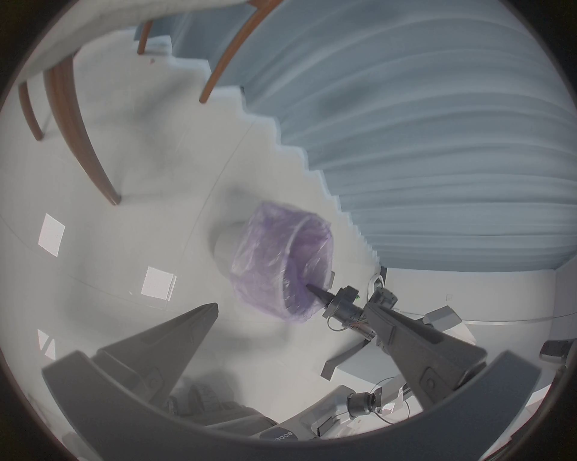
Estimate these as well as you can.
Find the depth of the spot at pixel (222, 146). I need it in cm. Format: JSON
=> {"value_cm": 47.3}
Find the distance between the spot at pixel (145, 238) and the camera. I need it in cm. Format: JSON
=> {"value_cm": 32.4}
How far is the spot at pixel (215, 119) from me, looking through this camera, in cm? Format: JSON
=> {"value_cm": 44.4}
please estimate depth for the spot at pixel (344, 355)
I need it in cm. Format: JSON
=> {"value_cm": 112.7}
